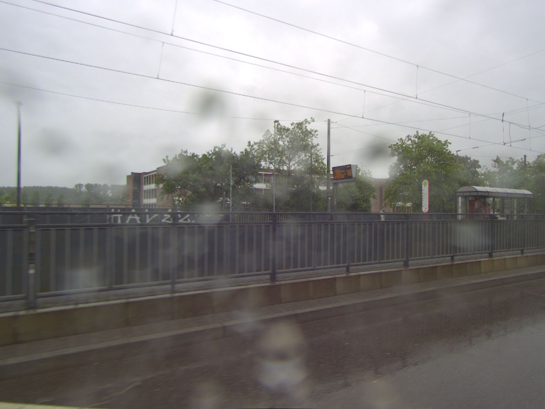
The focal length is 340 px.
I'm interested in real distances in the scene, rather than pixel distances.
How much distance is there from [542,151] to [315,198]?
5201 centimetres

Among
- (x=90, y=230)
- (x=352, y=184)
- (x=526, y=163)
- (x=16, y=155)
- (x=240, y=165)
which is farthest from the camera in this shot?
(x=526, y=163)

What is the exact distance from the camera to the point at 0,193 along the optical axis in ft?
103

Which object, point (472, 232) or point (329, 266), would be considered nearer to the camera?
point (329, 266)

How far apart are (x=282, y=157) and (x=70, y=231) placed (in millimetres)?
26008

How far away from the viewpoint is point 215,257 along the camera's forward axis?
4.43 meters

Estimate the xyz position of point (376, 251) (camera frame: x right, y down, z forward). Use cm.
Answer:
(182, 79, 583)

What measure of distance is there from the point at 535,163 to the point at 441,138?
30313 millimetres

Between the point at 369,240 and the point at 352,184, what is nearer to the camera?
the point at 369,240

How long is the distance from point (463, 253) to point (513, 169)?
59.1 m

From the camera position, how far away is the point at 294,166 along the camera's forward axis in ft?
119

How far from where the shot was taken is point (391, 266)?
592cm

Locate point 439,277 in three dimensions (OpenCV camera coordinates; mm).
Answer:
(3196, 1336, 6351)

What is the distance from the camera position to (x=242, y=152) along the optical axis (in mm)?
35608

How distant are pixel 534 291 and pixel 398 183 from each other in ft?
119

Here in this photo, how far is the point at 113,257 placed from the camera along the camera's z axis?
3.82 m

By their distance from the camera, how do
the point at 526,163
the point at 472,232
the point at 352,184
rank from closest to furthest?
the point at 472,232, the point at 352,184, the point at 526,163

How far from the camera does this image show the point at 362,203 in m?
41.2

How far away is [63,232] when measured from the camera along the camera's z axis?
37.4 feet

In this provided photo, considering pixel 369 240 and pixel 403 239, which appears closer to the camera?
pixel 369 240

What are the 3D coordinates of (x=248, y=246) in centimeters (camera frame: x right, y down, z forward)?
(-33, 57, 472)

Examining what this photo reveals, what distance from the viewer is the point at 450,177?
1806 inches

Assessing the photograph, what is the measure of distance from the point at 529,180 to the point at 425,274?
6487 centimetres
